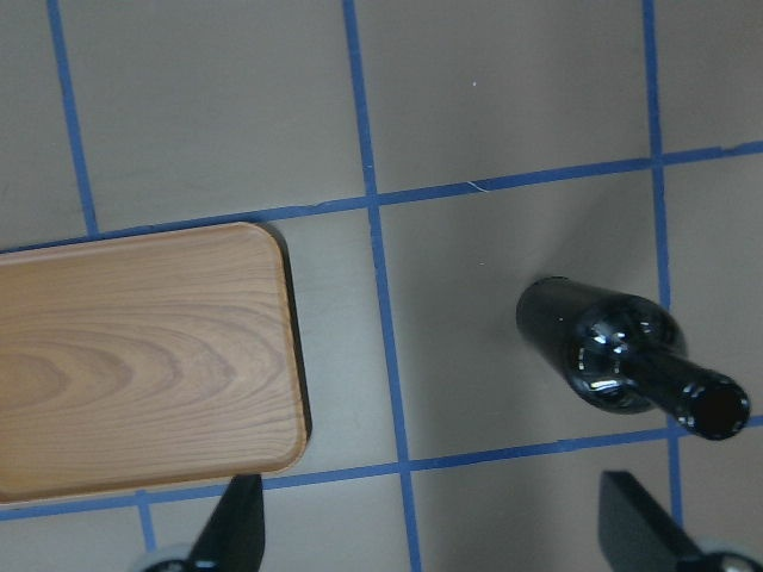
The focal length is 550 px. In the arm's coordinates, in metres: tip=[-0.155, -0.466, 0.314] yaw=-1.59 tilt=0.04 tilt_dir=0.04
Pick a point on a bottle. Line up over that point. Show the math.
Bottle: at (615, 346)
Going straight down, the gripper lands at: (402, 325)
Gap right in the image: about 0.118 m
Gap up in the image: about 0.009 m (measured parallel to the ground, though from here the point appears below the landing spot)
Image right, in the arm's axes = (cos(yaw), sin(yaw)) = (cos(-1.59), sin(-1.59)) = (-0.019, -1.000)
Image up, in the arm's axes = (-sin(yaw), cos(yaw)) = (1.000, -0.019)
Move = gap right * image right + gap up * image up = 0.118 * (-0.019, -1.000) + 0.009 * (1.000, -0.019) = (0.007, -0.118) m
Target = tip + move = (-0.155, -0.466) + (0.007, -0.118) = (-0.148, -0.584) m
Length of the move = sqrt(0.007^2 + (-0.118)^2) = 0.118 m
Lined up before moving (within 0.02 m)? 0.118 >= 0.02, so no
